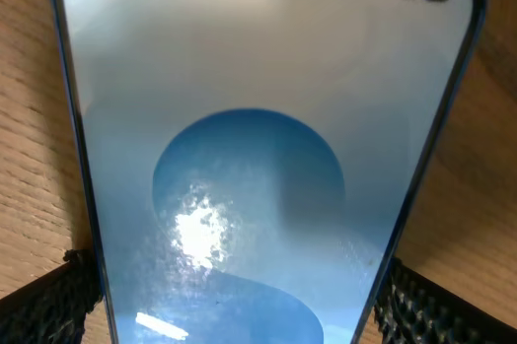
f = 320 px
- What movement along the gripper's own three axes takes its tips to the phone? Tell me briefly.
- It needs 6 millimetres right, 55 millimetres up and 3 millimetres back.
